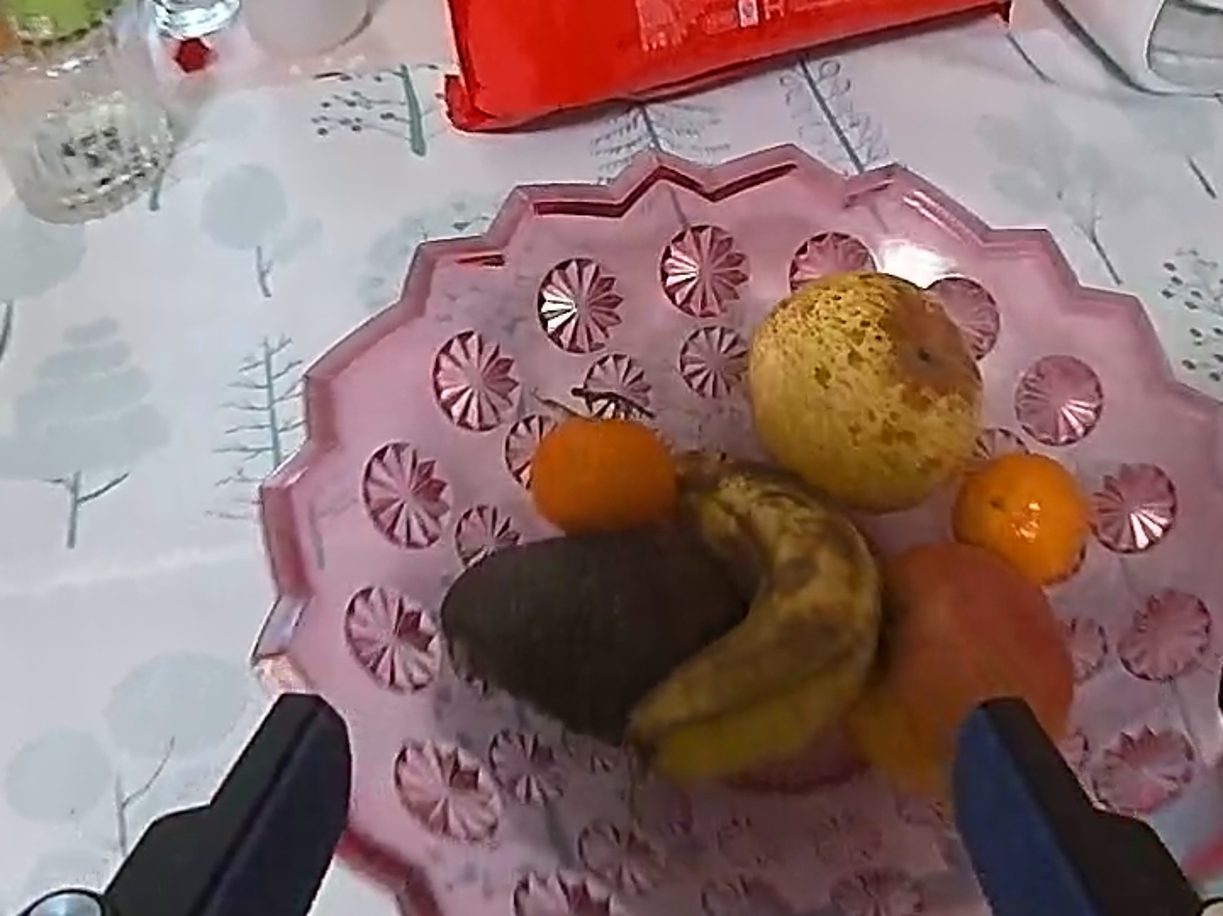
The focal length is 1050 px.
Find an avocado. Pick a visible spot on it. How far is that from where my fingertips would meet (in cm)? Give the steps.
Where the fingertips would meet: at (636, 718), depth ≈ 13.1 cm
Avocado: at (564, 625), depth ≈ 25.1 cm
Ahead = object depth - fingertip depth = 25.1 - 13.1 = 12.0 cm
Right of the fingertips ≈ -1.8 cm
Down from the fingertips ≈ 0.9 cm
Total distance = sqrt(ahead^2 + right^2 + down^2) = sqrt(12.0^2 + (-1.8)^2 + 0.9^2) = 12.2 cm
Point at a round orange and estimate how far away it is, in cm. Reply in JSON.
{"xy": [1016, 509], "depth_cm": 28.3}
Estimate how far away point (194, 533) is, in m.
0.32
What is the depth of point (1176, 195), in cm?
44.8
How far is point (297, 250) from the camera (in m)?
0.39
